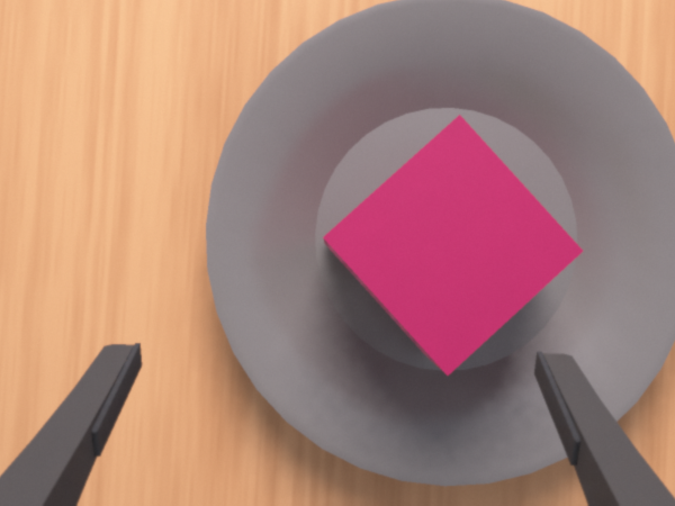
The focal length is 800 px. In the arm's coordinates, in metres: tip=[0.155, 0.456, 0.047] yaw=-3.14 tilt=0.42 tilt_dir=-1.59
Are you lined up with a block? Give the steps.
Block: pixel (452, 245)
Going straight down, the gripper lands at: (336, 313)
Gap right in the image ~ 0.032 m
Gap up in the image ~ 0.023 m
Image right, in the arm's axes = (cos(yaw), sin(yaw)) = (cos(-3.14), sin(-3.14)) = (-1.000, -0.002)
Image up, in the arm's axes = (-sin(yaw), cos(yaw)) = (0.002, -1.000)
Move = gap right * image right + gap up * image up = 0.032 * (-1.000, -0.002) + 0.023 * (0.002, -1.000) = (-0.032, -0.023) m
Target = tip + move = (0.155, 0.456) + (-0.032, -0.023) = (0.123, 0.433) m
Length of the move = sqrt((-0.032)**2 + (-0.023)**2) = 0.039 m
Lined up (within 0.02 m)? 0.039 >= 0.02, so no
